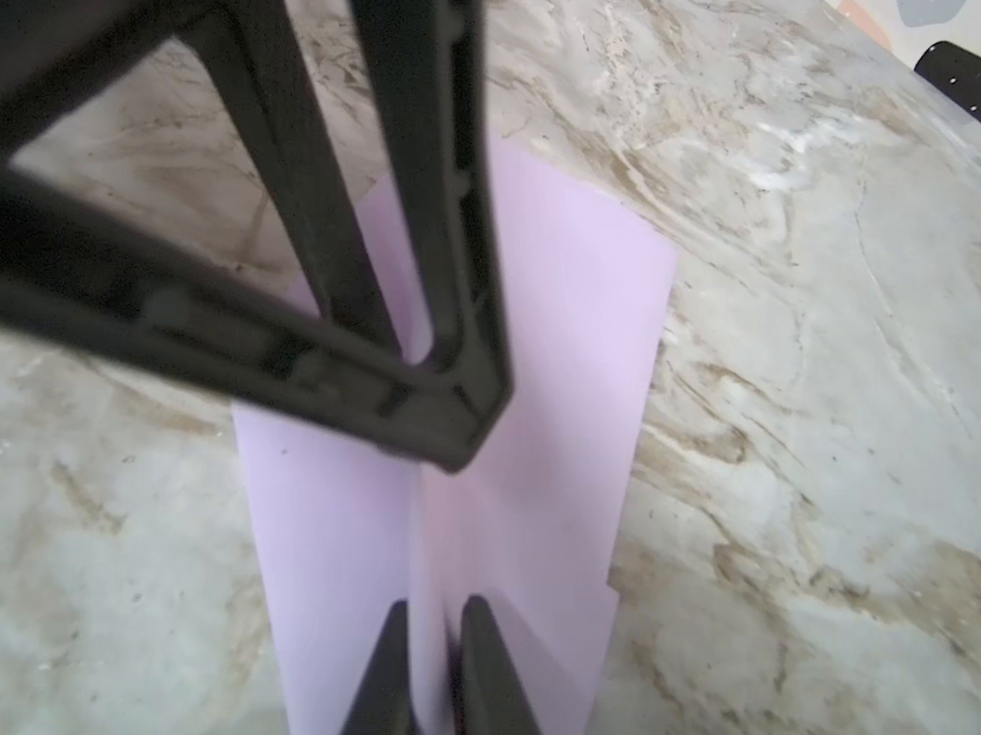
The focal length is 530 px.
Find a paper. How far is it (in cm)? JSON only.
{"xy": [376, 530], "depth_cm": 11.1}
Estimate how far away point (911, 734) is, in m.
0.122
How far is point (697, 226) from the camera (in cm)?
19.8
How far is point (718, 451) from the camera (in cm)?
14.8
